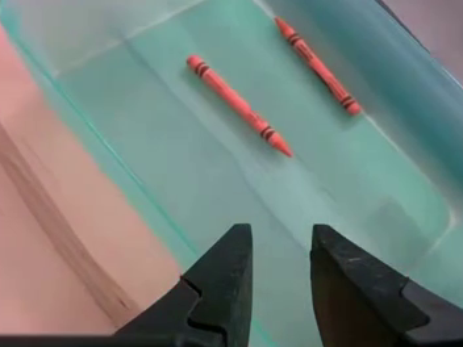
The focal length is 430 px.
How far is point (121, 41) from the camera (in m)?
0.281
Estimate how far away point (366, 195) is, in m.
0.282
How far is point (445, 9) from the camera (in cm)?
170.4
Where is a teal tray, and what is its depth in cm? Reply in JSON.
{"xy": [411, 172], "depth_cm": 29.7}
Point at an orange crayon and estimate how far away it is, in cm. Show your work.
Location: (217, 84)
Edges: (188, 56), (291, 155)
Span in the image = sqrt((291 - 188)^2 + (155 - 56)^2) = 143 px
Real span ≈ 9.2 cm
Depth = focal length * real span / span in the image = 430 * 9.2 / 143 = 27.7 cm
